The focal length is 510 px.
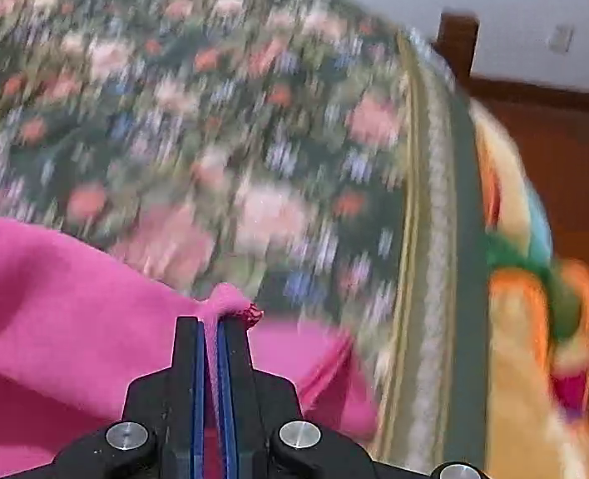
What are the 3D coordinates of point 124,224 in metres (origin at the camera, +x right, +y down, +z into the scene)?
(-0.115, -0.010, 0.336)

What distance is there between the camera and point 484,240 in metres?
0.36

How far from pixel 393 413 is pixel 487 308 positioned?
101 millimetres

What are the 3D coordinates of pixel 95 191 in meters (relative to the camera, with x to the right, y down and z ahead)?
(-0.145, -0.035, 0.356)

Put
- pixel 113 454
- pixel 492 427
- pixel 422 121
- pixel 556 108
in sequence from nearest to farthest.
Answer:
1. pixel 113 454
2. pixel 492 427
3. pixel 422 121
4. pixel 556 108

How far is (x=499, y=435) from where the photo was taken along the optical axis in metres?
0.27

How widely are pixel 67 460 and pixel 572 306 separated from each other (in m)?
0.35

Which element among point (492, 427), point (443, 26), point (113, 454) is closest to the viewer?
point (113, 454)

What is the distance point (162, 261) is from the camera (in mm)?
326

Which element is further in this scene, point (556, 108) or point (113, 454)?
point (556, 108)

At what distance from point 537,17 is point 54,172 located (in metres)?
1.60

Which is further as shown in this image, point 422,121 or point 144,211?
point 422,121

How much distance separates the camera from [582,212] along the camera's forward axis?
1294 mm

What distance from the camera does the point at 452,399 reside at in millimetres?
279

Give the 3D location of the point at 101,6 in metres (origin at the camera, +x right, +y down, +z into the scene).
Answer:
(-0.257, -0.321, 0.617)

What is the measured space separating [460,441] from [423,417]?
26 mm

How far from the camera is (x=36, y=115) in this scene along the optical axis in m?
0.38

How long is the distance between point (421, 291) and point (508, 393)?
0.09 m

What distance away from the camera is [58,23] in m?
0.58

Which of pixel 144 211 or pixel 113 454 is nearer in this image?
pixel 113 454

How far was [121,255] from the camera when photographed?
1.067ft

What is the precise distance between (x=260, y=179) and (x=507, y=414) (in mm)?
237

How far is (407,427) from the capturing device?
10.49 inches
